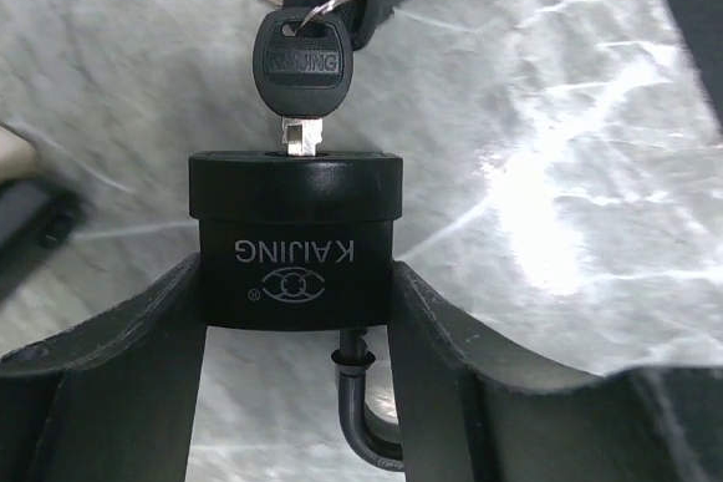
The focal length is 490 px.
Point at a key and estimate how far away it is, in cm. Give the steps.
Pixel: (301, 61)
Opposite edges: (255, 81), (350, 81)
Size in the image = 350 - 255 = 95 px
Actual size ≈ 2.4 cm
Distance = focal length * actual size / size in the image = 490 * 2.4 / 95 = 12.4 cm
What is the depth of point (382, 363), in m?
0.158
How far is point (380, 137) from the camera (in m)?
0.149
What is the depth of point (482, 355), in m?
0.080
